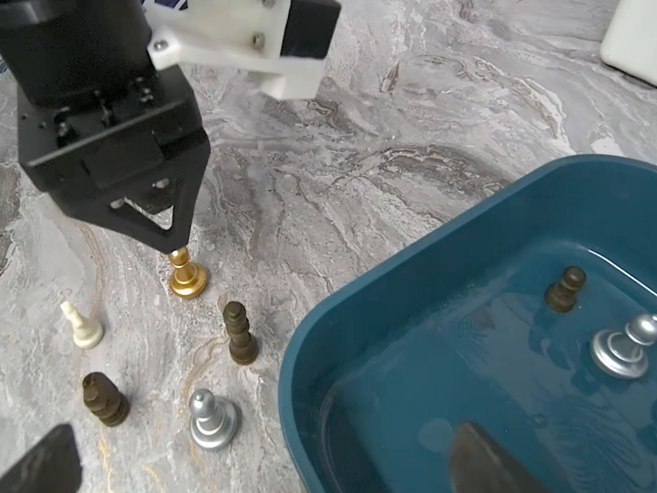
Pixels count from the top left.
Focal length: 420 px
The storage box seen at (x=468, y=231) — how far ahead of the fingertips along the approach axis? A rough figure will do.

13 centimeters

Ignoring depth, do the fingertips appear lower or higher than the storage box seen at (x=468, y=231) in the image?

lower

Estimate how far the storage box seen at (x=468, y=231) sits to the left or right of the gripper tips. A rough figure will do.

right 10 centimeters

